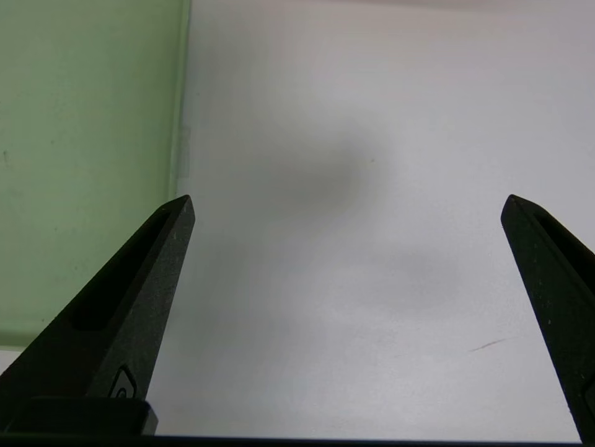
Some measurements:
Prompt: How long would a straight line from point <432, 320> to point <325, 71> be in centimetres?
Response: 17.2 centimeters

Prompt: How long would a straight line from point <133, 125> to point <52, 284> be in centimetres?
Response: 11.0 centimeters

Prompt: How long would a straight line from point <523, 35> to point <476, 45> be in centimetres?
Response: 3.3 centimeters

